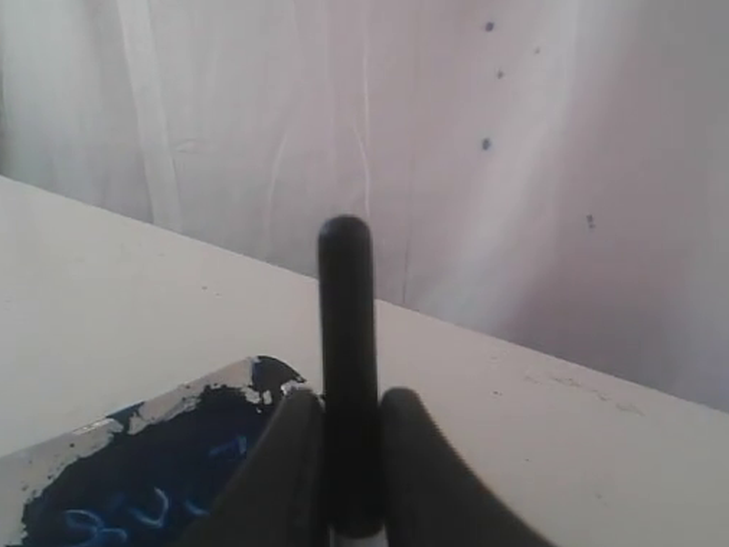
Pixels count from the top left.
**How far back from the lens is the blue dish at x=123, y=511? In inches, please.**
17.4 in

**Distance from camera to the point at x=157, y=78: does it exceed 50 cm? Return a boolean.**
True

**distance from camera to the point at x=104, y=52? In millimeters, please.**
887 mm

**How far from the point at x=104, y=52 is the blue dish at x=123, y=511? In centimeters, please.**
64.4 cm

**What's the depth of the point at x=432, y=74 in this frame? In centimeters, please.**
64.1 cm

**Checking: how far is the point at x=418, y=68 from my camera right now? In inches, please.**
25.5 in

